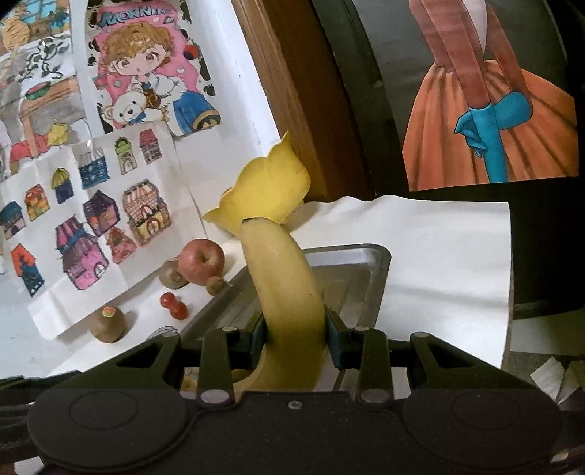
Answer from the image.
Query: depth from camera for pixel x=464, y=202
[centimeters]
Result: 37.4
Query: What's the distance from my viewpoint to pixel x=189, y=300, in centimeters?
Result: 37.7
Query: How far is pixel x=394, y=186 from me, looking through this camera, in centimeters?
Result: 73.6
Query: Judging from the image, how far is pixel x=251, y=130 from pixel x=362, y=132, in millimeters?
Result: 305
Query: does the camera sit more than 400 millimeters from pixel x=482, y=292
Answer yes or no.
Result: No
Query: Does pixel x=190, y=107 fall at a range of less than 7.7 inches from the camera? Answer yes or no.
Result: No
